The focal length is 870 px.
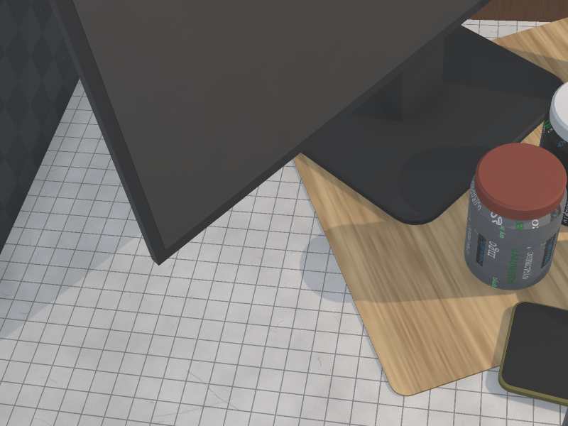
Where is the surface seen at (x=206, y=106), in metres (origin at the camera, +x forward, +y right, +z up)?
(0.563, -0.051, 0.069)

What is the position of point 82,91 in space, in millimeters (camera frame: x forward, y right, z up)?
(874, -203, 123)

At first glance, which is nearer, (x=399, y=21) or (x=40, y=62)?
(x=399, y=21)

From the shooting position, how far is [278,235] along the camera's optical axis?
0.737 metres

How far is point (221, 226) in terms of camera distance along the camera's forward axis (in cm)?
75.0

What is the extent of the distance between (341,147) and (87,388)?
0.301 meters

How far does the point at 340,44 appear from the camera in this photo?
63.3cm

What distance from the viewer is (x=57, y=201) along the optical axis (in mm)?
788

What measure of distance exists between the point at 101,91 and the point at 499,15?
1858 millimetres

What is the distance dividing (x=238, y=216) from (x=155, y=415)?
191 millimetres

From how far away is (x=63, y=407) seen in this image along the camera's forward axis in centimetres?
65.9

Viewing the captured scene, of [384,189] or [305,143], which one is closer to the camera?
[305,143]

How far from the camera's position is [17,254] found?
755 mm

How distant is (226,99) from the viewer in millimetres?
574

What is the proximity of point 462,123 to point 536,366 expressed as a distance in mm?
244

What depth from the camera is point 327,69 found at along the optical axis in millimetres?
638

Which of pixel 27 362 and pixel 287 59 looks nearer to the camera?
pixel 287 59
